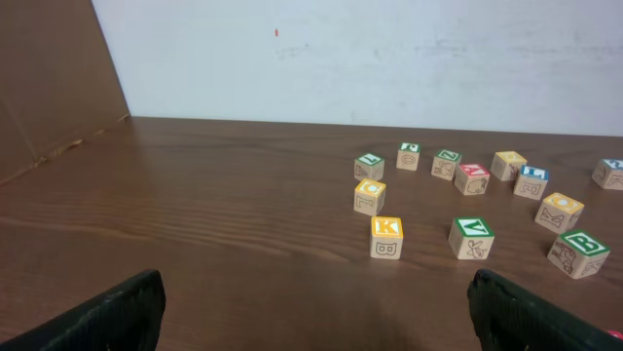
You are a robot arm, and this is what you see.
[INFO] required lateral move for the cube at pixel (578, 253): right
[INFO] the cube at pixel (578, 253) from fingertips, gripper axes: right by 24.0 cm, then down by 11.6 cm, then forward by 15.4 cm
